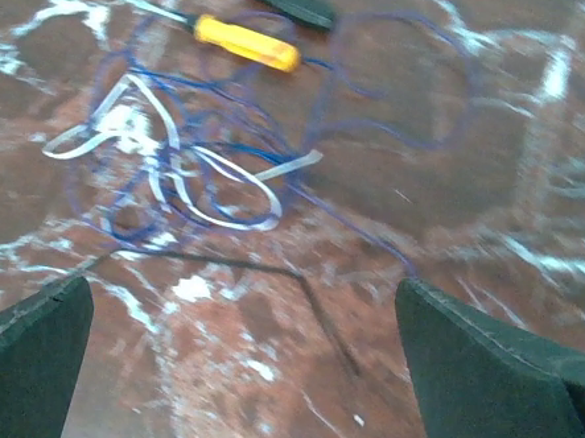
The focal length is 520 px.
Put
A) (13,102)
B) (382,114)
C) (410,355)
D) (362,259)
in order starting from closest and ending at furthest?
1. (410,355)
2. (362,259)
3. (382,114)
4. (13,102)

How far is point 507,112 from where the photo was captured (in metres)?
0.341

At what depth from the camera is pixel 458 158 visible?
1.098 feet

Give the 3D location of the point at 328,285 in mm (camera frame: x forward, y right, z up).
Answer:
(317, 21, -41)

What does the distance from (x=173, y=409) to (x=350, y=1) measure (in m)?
0.300

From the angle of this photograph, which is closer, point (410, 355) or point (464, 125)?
point (410, 355)

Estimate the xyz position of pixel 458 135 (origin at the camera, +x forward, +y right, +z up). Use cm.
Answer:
(33.9, 10.5, 5.3)

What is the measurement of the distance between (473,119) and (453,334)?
0.259 meters

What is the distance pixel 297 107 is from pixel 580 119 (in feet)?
0.578

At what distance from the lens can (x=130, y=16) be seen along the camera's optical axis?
1.274 ft

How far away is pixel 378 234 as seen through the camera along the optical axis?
324 mm

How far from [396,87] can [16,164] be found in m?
0.273

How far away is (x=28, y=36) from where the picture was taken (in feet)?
1.283

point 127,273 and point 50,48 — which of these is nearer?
point 127,273

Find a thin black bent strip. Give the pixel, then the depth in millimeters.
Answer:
[270, 267], 323 millimeters

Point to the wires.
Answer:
[217,155]

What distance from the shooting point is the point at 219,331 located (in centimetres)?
31.4

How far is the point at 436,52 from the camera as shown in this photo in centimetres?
35.8

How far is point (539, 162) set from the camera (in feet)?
1.082
